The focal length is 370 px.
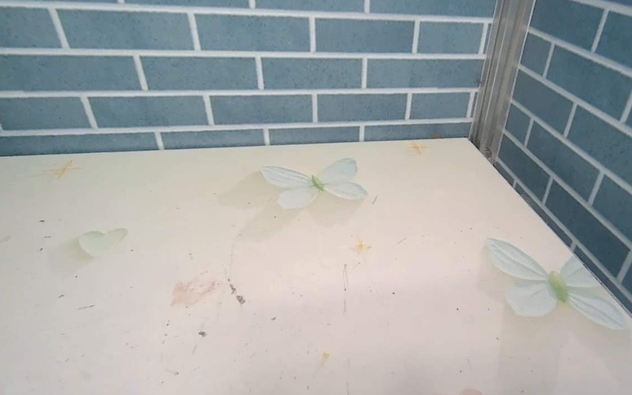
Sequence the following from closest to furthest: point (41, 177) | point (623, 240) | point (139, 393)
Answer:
point (139, 393), point (623, 240), point (41, 177)

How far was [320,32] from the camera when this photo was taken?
0.436 meters

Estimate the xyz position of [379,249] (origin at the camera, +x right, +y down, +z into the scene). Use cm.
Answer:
(5.6, 4.1, 31.1)

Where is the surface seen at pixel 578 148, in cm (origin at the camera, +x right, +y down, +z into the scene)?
(26.8, -4.7, 34.6)

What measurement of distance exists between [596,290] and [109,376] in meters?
0.339

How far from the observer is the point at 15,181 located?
0.411m

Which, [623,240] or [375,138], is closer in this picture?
[623,240]

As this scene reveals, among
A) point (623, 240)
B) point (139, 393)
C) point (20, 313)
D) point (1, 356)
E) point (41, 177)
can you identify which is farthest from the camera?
point (41, 177)

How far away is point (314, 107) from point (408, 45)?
0.136m

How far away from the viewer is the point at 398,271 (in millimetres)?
289

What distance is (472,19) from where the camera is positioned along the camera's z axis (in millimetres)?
437

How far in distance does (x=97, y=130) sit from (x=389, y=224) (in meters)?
0.362

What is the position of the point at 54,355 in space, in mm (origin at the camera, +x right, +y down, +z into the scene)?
(-152, 88, 251)

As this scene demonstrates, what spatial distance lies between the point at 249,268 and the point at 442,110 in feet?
1.099

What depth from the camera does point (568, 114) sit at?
0.356 m

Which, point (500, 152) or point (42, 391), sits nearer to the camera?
point (42, 391)

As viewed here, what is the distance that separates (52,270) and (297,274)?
17.8 centimetres

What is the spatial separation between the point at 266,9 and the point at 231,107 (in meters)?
0.114

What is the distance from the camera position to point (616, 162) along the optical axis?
30.1 cm

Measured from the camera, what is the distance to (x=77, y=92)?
1.514 ft

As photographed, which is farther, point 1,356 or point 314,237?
point 314,237

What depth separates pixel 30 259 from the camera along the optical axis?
1.055ft

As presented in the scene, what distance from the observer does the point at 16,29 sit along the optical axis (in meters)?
0.426
